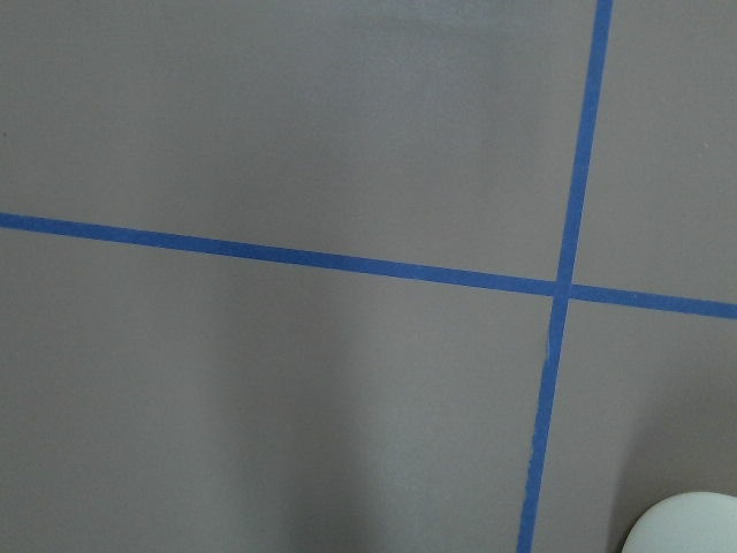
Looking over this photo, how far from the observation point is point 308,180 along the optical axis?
34.8 cm

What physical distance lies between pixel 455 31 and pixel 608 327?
0.704 feet

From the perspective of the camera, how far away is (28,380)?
36.2 cm

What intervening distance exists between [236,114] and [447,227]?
156 millimetres

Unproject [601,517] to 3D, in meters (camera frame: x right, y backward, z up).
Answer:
(0.154, -0.353, -0.162)

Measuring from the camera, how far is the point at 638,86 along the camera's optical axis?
1.105 feet

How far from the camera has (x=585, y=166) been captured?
34.1 cm

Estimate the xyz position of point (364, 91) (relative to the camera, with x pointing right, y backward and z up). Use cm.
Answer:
(-0.4, -34.3, 11.8)

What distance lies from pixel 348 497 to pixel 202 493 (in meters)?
0.100

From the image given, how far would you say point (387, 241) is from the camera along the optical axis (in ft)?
1.142

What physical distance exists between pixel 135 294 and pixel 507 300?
24.7 centimetres

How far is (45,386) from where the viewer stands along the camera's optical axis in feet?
1.187

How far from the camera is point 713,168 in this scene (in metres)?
0.338

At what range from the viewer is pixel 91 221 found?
0.354 metres

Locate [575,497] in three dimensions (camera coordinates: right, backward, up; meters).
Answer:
(0.136, -0.353, -0.148)

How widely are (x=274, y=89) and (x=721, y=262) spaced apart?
1.013 feet

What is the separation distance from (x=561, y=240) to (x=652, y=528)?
7.63 inches

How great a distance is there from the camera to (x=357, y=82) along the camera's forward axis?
343mm
